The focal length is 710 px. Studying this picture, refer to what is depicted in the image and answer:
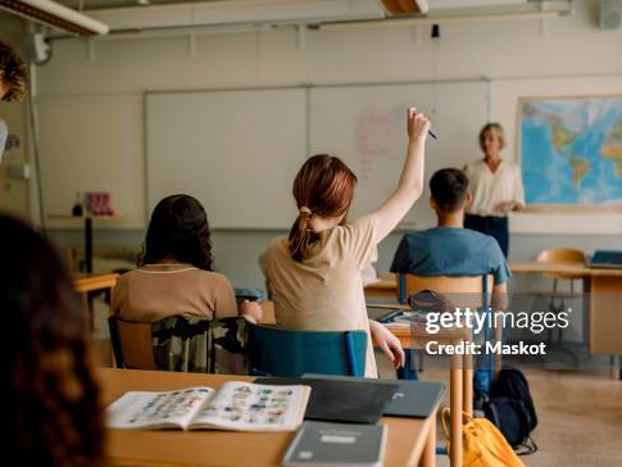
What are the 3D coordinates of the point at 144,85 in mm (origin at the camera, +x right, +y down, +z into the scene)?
(-1494, -1329, 6488)

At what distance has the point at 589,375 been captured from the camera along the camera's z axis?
4581 millimetres

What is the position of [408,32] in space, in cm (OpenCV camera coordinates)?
(79, -163, 578)

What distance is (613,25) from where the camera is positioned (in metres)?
5.27

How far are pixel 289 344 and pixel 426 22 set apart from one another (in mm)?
4371

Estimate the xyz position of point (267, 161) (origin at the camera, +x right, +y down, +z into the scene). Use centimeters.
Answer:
(-37, -62, 617)

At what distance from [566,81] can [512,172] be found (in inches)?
32.8

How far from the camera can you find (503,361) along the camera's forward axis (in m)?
3.64

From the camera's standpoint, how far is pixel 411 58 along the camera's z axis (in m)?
5.79

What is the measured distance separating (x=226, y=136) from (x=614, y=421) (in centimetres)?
398

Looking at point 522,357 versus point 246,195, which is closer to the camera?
point 522,357

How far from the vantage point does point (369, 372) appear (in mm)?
1948

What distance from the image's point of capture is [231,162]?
6285 millimetres

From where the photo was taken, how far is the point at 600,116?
5.39m

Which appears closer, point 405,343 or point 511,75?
point 405,343

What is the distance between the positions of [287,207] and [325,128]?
0.74 metres

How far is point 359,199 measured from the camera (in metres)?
5.98

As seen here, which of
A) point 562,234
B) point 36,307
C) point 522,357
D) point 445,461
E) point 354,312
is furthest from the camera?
point 562,234

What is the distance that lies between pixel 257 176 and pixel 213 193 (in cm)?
44

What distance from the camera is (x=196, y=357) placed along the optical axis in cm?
192

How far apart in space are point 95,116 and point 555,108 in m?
4.04

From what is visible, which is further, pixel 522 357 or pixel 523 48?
pixel 523 48

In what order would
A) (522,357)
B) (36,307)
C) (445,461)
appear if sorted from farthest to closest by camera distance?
(522,357), (445,461), (36,307)
